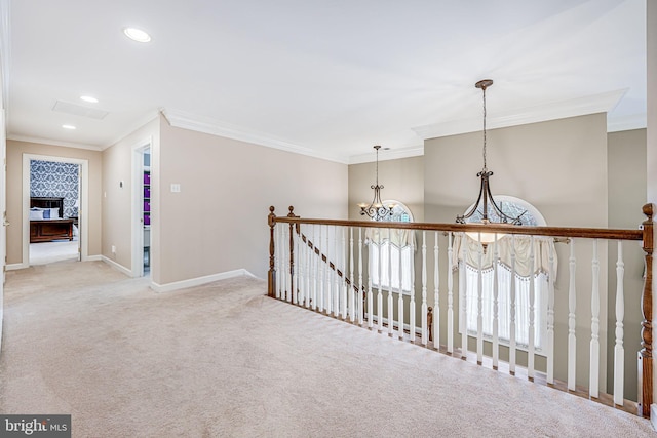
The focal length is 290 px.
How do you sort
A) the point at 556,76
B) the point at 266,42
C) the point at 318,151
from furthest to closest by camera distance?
the point at 318,151
the point at 556,76
the point at 266,42

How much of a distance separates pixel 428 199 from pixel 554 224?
1.61 metres

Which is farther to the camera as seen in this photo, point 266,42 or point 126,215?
point 126,215

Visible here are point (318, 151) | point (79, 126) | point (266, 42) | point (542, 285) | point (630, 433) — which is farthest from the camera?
point (318, 151)

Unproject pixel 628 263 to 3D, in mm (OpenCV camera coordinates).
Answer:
(3859, 567, 3668)

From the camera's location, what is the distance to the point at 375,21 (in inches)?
75.8

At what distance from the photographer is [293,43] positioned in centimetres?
218

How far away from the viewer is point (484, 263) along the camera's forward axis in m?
4.11

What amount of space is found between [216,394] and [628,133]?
5.53 metres

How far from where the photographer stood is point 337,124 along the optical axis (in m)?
4.27

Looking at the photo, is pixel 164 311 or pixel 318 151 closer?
pixel 164 311

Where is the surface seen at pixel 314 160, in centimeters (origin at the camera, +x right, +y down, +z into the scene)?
(-29, -122, 593)

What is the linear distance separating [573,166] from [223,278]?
477 centimetres

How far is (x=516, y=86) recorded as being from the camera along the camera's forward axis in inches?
116

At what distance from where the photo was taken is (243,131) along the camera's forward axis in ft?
14.5

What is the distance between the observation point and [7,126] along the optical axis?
4227 mm

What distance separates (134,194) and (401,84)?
4009 millimetres

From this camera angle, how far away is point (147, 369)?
6.05ft

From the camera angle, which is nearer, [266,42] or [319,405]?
[319,405]

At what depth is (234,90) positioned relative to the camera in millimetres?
3021

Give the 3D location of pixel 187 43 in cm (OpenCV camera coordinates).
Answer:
(-107, -133, 216)

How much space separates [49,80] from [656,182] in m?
4.67

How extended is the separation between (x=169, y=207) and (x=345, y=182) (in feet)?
13.4
